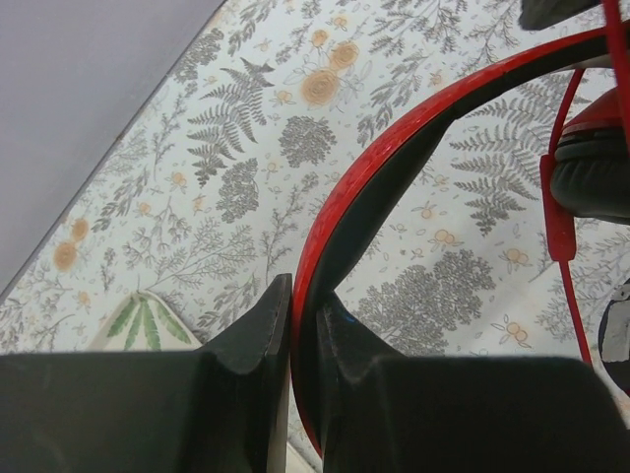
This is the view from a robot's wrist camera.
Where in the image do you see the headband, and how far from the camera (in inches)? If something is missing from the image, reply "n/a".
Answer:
column 394, row 148, 4.0 in
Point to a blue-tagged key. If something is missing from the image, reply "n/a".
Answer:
n/a
